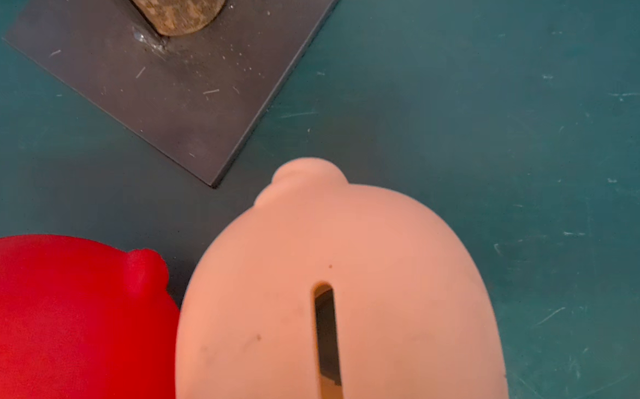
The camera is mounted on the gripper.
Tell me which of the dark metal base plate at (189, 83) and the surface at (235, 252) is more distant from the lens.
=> the dark metal base plate at (189, 83)
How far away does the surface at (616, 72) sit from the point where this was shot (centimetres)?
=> 17.2 cm
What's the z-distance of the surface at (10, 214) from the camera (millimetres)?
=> 198 mm
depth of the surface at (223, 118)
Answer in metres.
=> 0.190 m
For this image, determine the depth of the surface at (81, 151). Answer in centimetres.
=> 19.8 cm
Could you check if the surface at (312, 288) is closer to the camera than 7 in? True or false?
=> true
